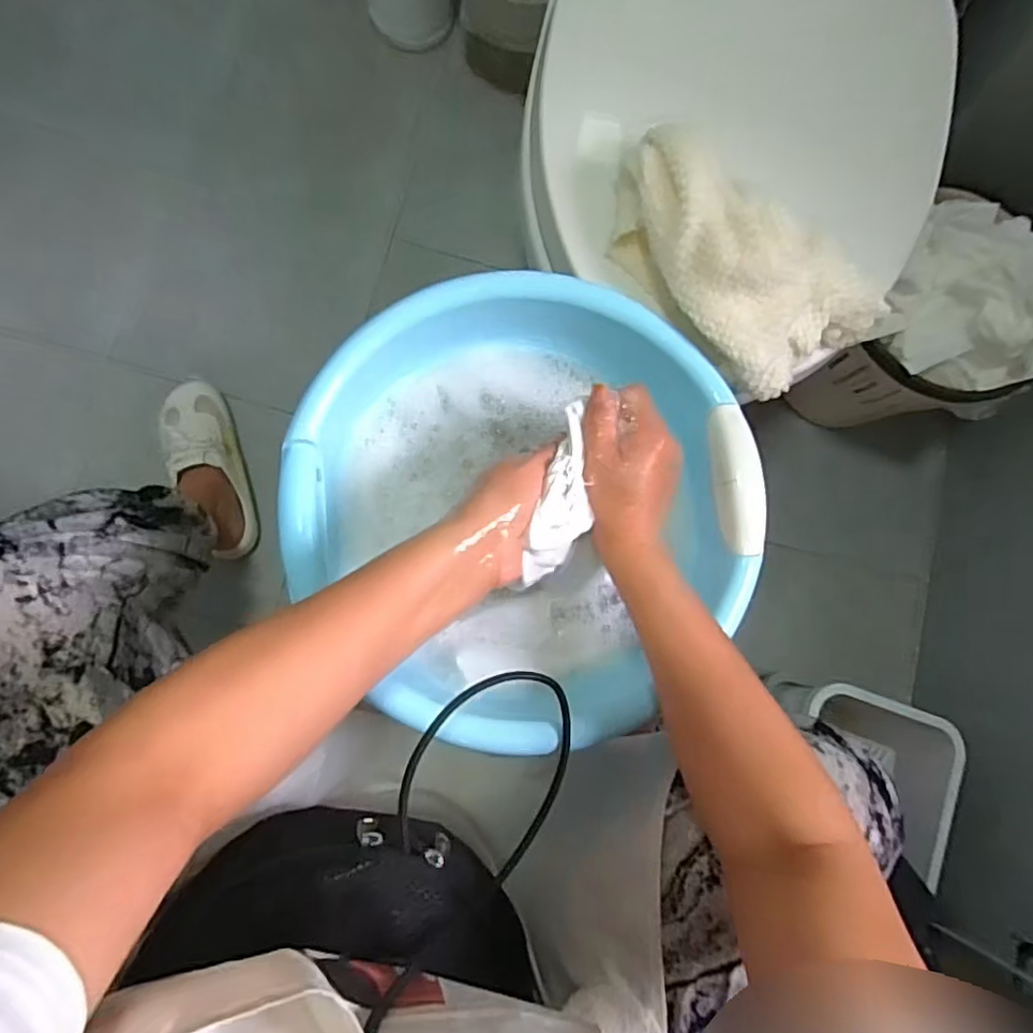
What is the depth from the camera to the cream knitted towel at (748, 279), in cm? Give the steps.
Opposite edges: (644, 134), (856, 343)
Actual span parallel to the image plane ≈ 22.3 cm
Span in the image = √((856 − 644)² + (343 − 134)²) = 298 px
Focal length ≈ 640 px
Distance from the camera = focal length × actual span / span in the image = 640 × 22.3 / 298 = 47.9 cm
